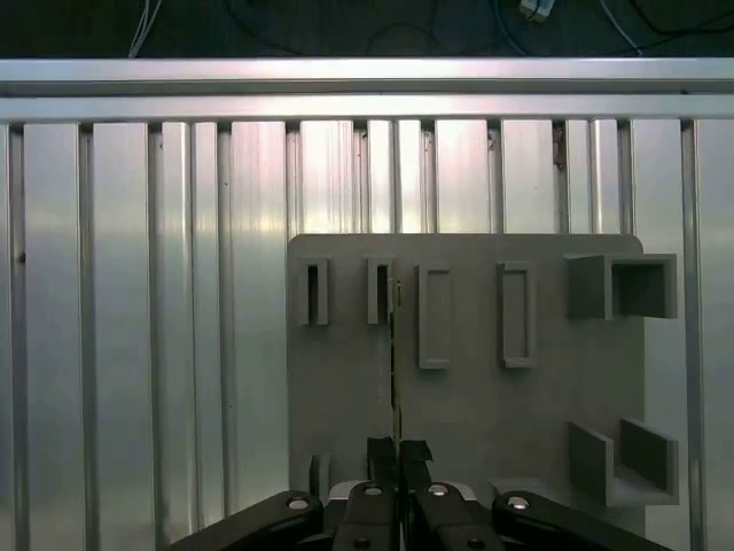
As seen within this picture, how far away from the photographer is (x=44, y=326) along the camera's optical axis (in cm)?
25.8

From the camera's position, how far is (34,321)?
258mm

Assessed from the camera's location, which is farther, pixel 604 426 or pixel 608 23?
pixel 608 23

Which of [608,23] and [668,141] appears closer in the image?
[668,141]

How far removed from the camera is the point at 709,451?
0.269m

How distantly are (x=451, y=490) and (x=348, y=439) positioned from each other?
0.495 feet

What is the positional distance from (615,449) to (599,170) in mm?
163

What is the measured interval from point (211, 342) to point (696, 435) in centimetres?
29.3

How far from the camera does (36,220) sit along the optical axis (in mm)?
259

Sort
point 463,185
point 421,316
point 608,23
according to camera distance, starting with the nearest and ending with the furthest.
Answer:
point 421,316
point 463,185
point 608,23

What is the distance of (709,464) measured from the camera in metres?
0.269

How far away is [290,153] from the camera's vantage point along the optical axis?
10.59 inches

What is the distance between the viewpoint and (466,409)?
0.258 meters

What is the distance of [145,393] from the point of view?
0.850ft

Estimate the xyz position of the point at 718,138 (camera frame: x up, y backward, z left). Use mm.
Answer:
(87, -272, -214)

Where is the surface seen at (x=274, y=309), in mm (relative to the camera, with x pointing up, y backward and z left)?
(-16, -262, 52)

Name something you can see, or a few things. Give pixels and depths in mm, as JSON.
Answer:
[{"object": "tabletop", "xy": [139, 299], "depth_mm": 260}]

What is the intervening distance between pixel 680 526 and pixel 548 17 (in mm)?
1205
